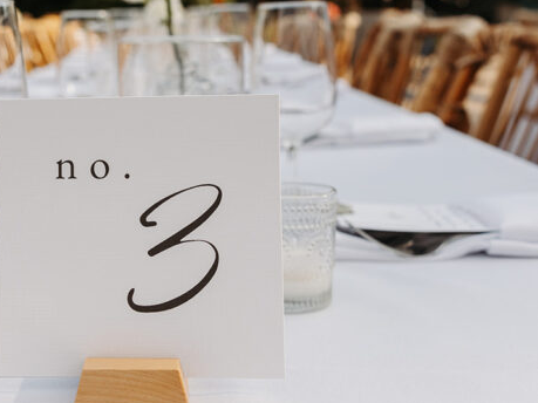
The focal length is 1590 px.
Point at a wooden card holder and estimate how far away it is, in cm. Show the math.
Location: (133, 383)
Endpoints: (80, 384), (185, 383)
Span in pixels = √((185 - 80)² + (384 - 383)²) = 105 px
Actual span ≈ 5.1 cm
Depth = focal length × actual span / span in pixels = 1590 × 5.1 / 105 = 77.2 cm
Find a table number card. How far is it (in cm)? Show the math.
Location: (141, 234)
Endpoints: (1, 216), (280, 254)
Span in pixels = √((280 - 1)² + (254 - 216)²) = 282 px
Actual span ≈ 14.0 cm
Depth = focal length × actual span / span in pixels = 1590 × 14.0 / 282 = 78.9 cm
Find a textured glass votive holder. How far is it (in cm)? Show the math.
Location: (307, 245)
Endpoints: (306, 312), (308, 183)
Span in pixels = √((308 - 306)² + (312 - 183)²) = 129 px
Actual span ≈ 7.3 cm
Depth = focal length × actual span / span in pixels = 1590 × 7.3 / 129 = 90.0 cm
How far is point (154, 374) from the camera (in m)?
0.77
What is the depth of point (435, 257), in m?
1.02
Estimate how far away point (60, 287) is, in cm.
79.5
